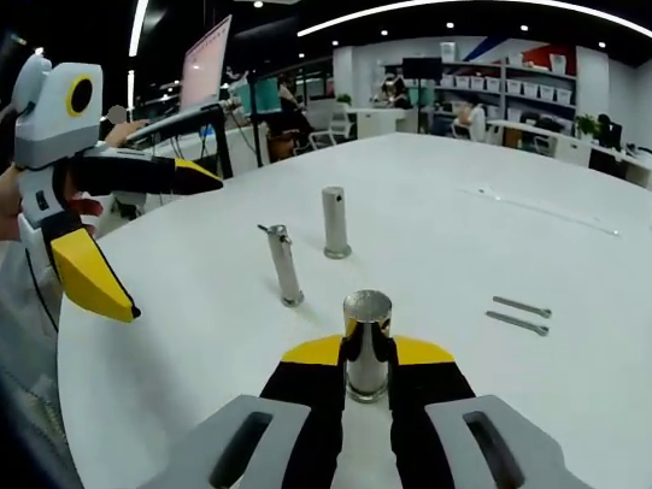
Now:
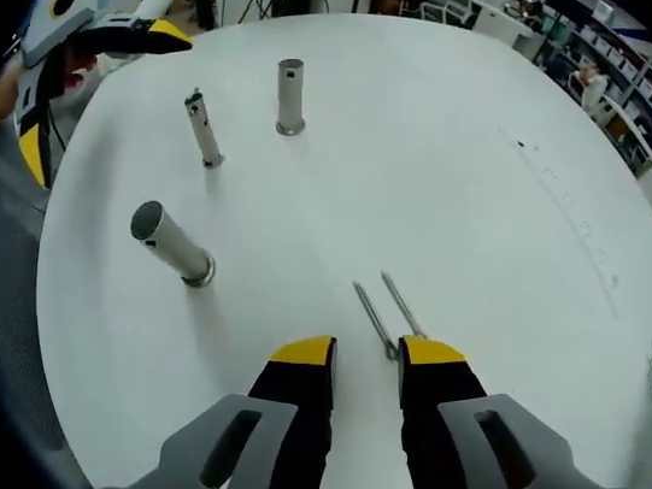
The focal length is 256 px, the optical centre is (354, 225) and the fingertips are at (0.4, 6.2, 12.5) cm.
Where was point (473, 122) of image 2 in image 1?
[443, 194]
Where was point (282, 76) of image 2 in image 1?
[329, 202]
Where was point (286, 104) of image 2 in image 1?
[336, 228]
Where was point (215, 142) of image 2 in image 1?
[294, 276]
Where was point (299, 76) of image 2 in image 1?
[343, 200]
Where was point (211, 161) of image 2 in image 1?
[293, 299]
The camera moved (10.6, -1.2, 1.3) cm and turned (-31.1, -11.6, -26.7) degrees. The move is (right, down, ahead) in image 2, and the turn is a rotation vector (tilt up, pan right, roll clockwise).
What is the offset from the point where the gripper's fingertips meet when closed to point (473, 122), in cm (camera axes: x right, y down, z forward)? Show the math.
Match in image 1: (443, 194)
Lens distortion: too large to triangulate
Depth by eye ≈ 26.5 cm
Right of the camera ≈ 14.1 cm
Down from the camera ≈ -12.3 cm
From the fingertips = (right, down, depth) - fingertips = (14.1, -12.3, 26.5) - (0.4, 6.2, 12.5) = (13.7, -18.5, 14.0) cm
Between the fingers? no
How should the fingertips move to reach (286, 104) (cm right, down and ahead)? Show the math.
Match in image 1: (336, 228)
Lens distortion: large, but it mostly cancels out here
With the camera's turn undone = (336, 228) rotated by (31.1, 11.6, 26.7) degrees = (426, 82)
Parallax in x = 426 - 286 = 140 px
Pixels from centre = 426 - 354 = 72 px
Depth = (focal length · move right - pixels from centre · move ahead) / parallax = (256 · 10.6 - 72 · 1.3) / 140 = (2713.6 - 93.6) / 140 = 2620 / 140 = 18.7 cm
Right of the camera ≈ -5.6 cm
Down from the camera ≈ -9.9 cm
From the fingertips = (right, down, depth) - fingertips = (-5.6, -9.9, 18.7) - (0.4, 6.2, 12.5) = (-6.0, -16.1, 6.2) cm
Between the fingers? no
